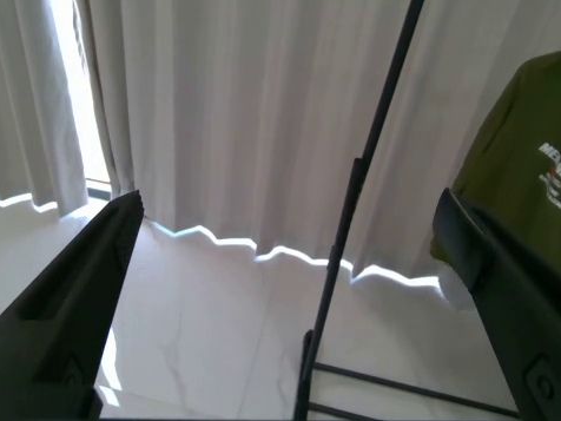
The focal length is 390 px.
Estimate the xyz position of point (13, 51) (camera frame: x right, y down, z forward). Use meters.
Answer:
(-1.000, -0.598, 1.373)

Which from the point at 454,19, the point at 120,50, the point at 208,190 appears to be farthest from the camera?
the point at 208,190

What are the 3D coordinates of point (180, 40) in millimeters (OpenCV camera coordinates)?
(-352, -601, 1340)

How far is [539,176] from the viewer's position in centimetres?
78.9

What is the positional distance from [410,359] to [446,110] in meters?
0.86

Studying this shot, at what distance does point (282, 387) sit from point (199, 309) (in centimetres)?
40.0

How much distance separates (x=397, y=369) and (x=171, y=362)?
731 millimetres

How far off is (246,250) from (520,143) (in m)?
1.11

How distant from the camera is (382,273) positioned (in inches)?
65.94

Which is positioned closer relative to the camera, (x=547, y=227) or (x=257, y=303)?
(x=547, y=227)

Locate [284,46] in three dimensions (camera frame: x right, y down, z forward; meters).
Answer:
(0.014, -0.553, 1.300)

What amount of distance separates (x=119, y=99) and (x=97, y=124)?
0.16m

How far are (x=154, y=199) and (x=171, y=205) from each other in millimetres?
90

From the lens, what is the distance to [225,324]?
51.95 inches

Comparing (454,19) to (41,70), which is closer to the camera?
(454,19)

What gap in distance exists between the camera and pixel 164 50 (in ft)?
4.46

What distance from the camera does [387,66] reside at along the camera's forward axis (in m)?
1.29

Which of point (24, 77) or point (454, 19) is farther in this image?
point (24, 77)

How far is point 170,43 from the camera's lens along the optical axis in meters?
1.34

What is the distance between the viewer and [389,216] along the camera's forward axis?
1.60m

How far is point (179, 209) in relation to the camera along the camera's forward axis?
1.70m

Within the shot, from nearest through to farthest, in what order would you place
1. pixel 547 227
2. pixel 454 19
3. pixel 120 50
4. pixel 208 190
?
pixel 547 227 < pixel 454 19 < pixel 120 50 < pixel 208 190

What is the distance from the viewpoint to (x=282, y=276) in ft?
5.16
